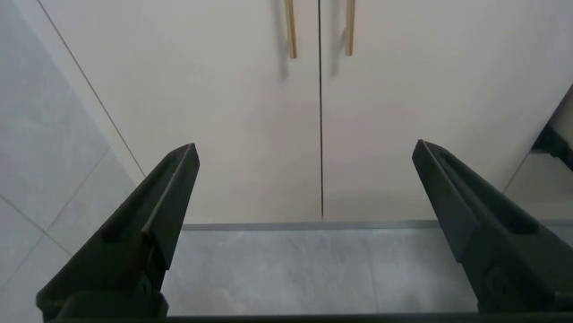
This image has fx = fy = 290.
Input: Estimate the depth separation of the point at (289, 307) relative to the gold bar handles at pixel (292, 40). Answer in m. Return JSON.
Output: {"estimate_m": 0.302}
Input: Relative to the camera, is the point at (317, 164) farther off than the point at (14, 223)? Return JSON.
Output: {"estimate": true}
Input: Tell me the distance from the camera to the point at (101, 44). Answer in m. Return JSON.
Output: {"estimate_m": 0.436}
